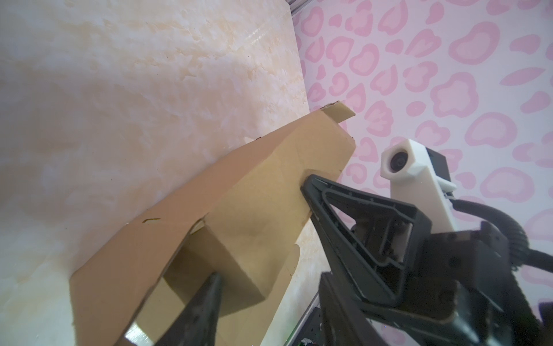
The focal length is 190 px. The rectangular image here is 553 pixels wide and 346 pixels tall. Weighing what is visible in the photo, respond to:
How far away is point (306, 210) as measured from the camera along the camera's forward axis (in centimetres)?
13.0

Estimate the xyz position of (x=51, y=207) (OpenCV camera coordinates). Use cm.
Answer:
(-17.3, 2.6, 15.4)

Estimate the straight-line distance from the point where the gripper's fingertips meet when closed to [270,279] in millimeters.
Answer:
3

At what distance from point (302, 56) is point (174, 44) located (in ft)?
1.51

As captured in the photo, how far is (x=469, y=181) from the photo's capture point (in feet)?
1.43

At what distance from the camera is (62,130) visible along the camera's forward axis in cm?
16.4

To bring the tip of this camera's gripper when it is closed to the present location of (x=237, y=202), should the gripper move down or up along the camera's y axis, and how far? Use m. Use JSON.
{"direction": "up", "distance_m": 0.037}

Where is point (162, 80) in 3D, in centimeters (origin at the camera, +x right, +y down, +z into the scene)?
(-13.1, -10.5, 23.7)

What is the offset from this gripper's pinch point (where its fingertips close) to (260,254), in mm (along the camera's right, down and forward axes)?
(-4, -13, 1)

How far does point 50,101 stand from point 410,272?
0.29 m

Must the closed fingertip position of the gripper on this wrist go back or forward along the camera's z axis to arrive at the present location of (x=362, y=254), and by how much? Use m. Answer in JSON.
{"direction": "forward", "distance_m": 0.025}

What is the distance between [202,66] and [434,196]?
0.31 meters

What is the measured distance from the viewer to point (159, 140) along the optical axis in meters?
0.23

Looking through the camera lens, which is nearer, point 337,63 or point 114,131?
point 114,131

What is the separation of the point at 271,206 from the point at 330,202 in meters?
0.06

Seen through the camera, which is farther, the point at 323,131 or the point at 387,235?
the point at 323,131

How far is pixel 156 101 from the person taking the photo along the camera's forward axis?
22.9 centimetres

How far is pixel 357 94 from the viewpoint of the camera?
1.770 feet

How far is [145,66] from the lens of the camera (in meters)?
0.22

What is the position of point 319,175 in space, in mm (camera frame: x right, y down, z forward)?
(38, 2, 146)

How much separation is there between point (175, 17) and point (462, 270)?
37.3 cm

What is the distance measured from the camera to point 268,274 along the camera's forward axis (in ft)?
0.31

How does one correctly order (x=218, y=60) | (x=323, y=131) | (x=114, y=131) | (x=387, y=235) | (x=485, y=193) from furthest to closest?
(x=485, y=193) > (x=218, y=60) > (x=114, y=131) > (x=323, y=131) > (x=387, y=235)

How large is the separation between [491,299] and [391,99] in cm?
51.1

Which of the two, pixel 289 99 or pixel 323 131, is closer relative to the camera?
pixel 323 131

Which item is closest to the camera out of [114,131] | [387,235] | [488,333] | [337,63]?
[488,333]

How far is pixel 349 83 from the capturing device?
0.55 m
